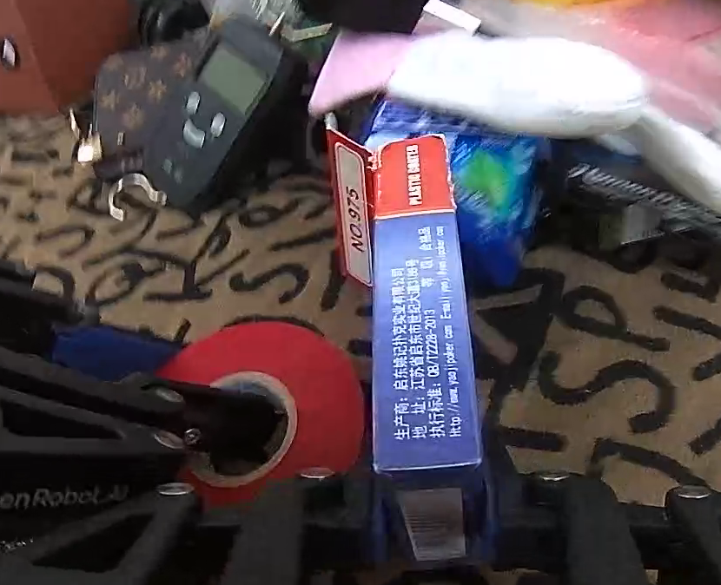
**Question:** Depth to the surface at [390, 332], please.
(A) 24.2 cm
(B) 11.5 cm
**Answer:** B

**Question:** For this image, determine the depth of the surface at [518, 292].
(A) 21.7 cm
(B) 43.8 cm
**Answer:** A

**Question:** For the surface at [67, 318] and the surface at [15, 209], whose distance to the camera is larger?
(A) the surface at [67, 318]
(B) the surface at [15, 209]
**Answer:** B

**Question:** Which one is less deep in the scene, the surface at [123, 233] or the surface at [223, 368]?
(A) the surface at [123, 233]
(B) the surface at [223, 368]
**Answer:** B

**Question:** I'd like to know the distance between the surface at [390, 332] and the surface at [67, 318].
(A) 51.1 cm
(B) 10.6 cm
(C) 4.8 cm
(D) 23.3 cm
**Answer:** B

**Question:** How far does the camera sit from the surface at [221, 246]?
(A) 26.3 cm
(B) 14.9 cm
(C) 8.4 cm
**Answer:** A

